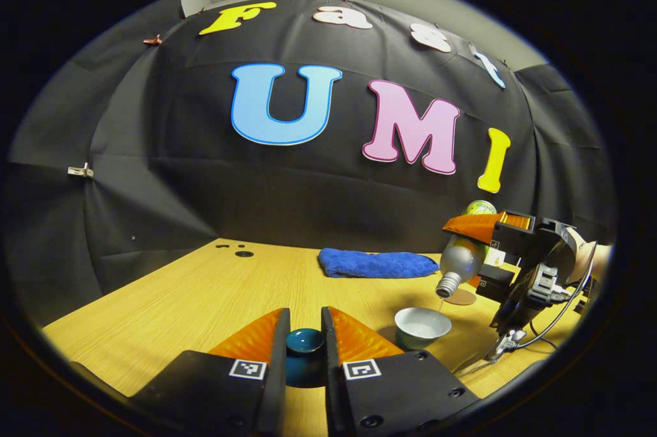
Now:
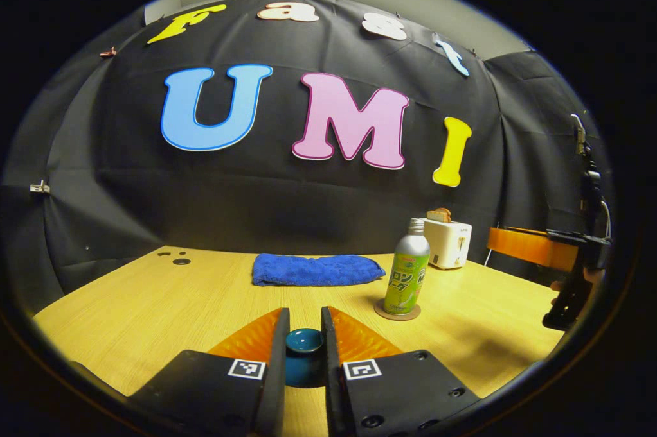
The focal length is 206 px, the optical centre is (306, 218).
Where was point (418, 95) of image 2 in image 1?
[466, 107]
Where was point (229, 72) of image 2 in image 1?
[301, 71]
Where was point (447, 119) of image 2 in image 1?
[490, 130]
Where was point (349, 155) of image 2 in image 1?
[411, 159]
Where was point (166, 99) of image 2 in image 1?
[235, 91]
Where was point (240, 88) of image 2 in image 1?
[313, 88]
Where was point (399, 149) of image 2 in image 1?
[452, 156]
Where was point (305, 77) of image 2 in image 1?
[372, 83]
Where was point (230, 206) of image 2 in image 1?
[299, 201]
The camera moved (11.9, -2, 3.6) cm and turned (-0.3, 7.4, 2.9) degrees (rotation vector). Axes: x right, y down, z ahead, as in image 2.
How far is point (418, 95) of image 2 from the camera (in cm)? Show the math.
Same point in image 1: (466, 107)
Lens distortion: too large to triangulate
Depth by eye ≈ 54.4 cm
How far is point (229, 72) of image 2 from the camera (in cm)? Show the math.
Same point in image 1: (301, 71)
Lens distortion: too large to triangulate
Depth by eye ≈ 43.3 cm
